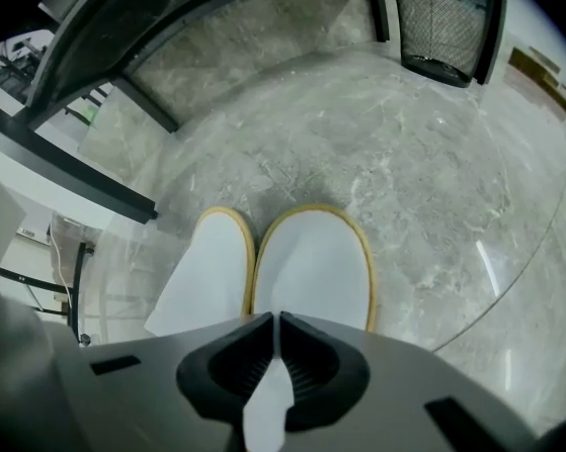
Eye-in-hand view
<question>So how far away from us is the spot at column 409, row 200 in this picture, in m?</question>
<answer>0.128 m</answer>
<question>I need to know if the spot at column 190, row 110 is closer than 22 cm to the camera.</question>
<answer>no</answer>
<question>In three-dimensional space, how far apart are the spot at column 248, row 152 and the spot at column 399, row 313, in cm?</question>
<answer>28.3 cm</answer>
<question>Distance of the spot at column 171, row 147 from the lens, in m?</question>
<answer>0.418 m</answer>
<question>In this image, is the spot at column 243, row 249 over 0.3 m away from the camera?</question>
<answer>no</answer>
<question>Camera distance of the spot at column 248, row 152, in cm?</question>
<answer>23.7 cm</answer>
